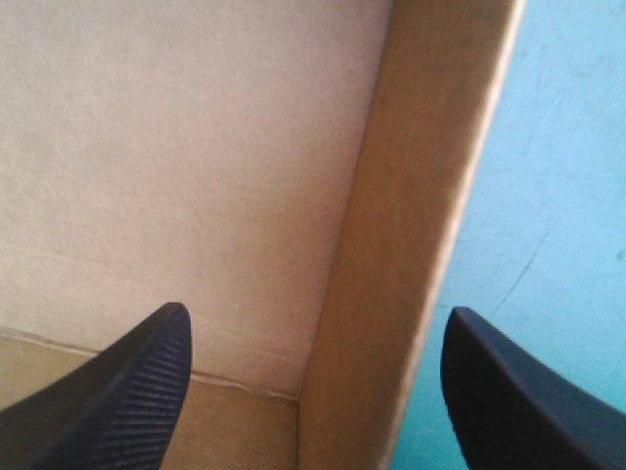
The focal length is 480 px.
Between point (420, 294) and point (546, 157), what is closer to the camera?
point (420, 294)

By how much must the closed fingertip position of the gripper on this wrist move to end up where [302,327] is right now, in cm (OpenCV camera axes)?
(-0.5, 1.7, 8.2)

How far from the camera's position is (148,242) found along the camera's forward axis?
199 mm

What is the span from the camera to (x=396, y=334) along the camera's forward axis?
111mm

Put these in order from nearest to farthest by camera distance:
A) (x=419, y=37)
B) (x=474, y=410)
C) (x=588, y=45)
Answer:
1. (x=474, y=410)
2. (x=419, y=37)
3. (x=588, y=45)

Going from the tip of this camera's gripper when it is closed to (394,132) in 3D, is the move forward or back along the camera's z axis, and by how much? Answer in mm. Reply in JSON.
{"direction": "forward", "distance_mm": 24}

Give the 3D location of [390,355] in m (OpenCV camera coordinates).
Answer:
(0.018, 0.033, 0.113)

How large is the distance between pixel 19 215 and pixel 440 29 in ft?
0.57

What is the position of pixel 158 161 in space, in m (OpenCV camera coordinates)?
(-0.061, -0.020, 0.192)

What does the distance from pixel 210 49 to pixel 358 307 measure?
4.36 inches

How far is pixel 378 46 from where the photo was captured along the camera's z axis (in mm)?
182

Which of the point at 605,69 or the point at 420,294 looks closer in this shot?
the point at 420,294

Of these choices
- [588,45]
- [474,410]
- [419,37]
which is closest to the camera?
[474,410]

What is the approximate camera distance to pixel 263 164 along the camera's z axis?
0.629ft

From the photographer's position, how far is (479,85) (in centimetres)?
9.8

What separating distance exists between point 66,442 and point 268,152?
0.14 meters

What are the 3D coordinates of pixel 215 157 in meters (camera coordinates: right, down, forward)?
(-0.038, -0.022, 0.192)

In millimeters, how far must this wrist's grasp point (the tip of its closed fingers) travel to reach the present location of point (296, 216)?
79

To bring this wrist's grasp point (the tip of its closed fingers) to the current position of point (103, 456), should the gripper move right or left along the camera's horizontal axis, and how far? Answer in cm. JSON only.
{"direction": "left", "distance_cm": 3.4}

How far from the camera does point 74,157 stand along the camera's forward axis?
0.19 metres

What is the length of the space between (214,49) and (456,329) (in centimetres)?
13.4

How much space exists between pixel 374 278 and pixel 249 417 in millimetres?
99

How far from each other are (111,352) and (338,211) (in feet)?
0.38

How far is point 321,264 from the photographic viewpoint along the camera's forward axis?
0.20m

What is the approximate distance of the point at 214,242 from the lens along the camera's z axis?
0.652ft

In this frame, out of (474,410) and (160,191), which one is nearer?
(474,410)

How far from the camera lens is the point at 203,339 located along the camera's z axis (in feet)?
0.68
